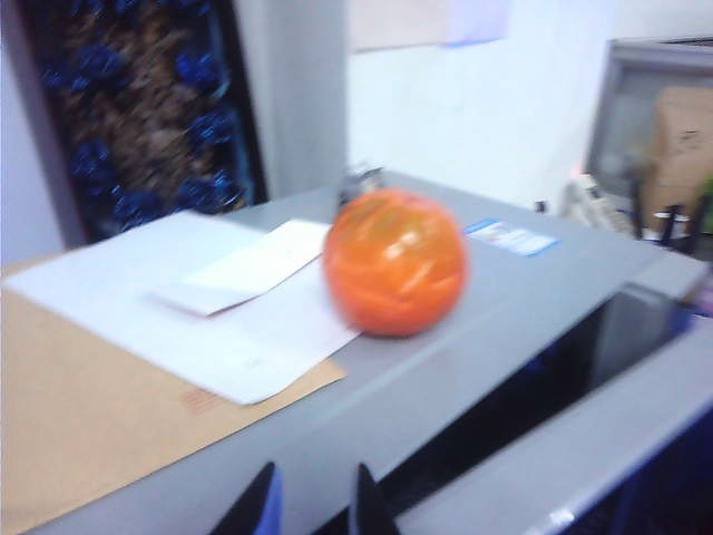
- Checking: how far is the orange near [392, 262] from my camera right now in mm?
- 230mm
- camera to the spot at pixel [403, 283] distance pls
I need it in mm.
- 231mm
- Need depth of the spot at pixel [597, 346] from the camera. I need it in mm.
- 350mm
- camera to the spot at pixel [299, 475] distance pls
I need it in mm.
- 187mm
- Is the spot at pixel [165, 337] nearer to the point the photo was taken from than the spot at pixel [524, 297]? Yes or no?
- yes
